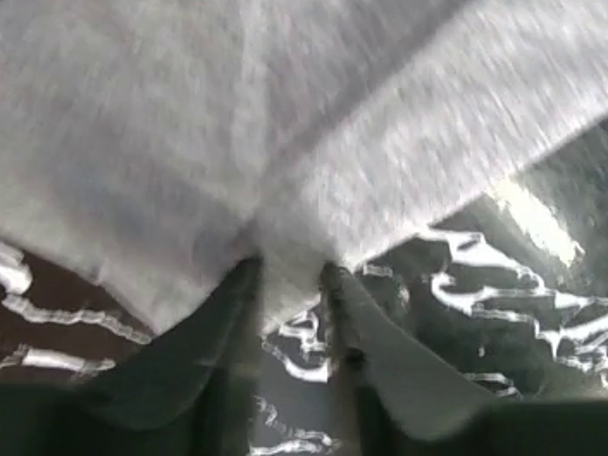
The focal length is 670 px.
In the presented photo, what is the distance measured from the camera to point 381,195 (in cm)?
14.6

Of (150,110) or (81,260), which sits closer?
(150,110)

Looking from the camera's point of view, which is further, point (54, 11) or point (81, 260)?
point (81, 260)

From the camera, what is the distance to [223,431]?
8.1 centimetres

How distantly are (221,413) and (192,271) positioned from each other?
0.085 meters

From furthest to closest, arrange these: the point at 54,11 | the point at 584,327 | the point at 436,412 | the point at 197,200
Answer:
1. the point at 584,327
2. the point at 197,200
3. the point at 54,11
4. the point at 436,412

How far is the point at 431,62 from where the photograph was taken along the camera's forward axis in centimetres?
12.8

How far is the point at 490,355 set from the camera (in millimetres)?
228

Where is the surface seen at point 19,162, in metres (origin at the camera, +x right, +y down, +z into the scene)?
(-0.060, -0.014, 0.141)

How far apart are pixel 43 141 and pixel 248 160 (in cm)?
4.2

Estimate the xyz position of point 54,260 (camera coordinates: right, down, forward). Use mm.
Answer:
(-62, 8, 168)

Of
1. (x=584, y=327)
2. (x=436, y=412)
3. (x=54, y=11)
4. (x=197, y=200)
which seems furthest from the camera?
(x=584, y=327)

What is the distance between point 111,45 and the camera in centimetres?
12.2

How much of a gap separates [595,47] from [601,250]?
0.274ft

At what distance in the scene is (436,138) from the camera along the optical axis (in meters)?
0.138

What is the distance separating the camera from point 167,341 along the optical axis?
96 mm

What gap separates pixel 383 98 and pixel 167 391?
7.7 centimetres

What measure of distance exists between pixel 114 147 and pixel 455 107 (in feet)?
0.229

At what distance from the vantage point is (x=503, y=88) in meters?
0.132

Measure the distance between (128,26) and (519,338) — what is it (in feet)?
0.533

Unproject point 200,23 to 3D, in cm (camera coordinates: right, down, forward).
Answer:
(-1.9, -3.7, 12.0)

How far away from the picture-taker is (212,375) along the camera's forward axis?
8.3 centimetres

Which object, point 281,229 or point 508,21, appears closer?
point 508,21
